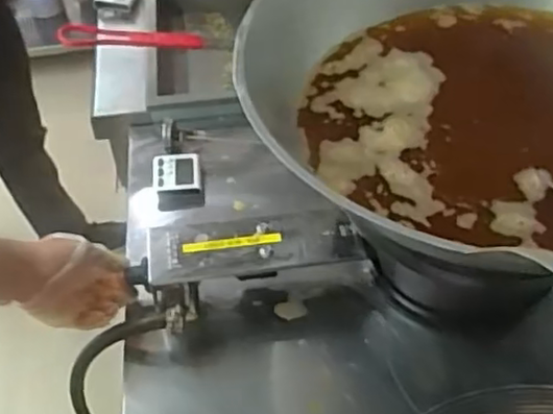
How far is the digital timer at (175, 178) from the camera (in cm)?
96.6
